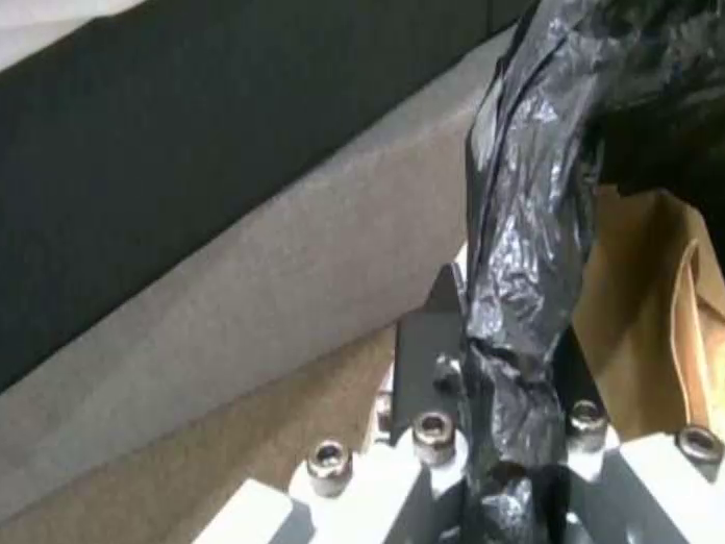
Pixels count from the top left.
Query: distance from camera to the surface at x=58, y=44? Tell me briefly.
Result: That's 22.2 cm.
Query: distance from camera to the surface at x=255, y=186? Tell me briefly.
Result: That's 31.6 cm.
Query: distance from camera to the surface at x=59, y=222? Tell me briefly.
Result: That's 25.7 cm.
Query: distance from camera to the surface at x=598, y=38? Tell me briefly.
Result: That's 10.8 cm.
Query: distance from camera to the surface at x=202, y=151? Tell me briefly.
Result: That's 28.7 cm.
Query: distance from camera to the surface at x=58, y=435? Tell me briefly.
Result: That's 34.2 cm.
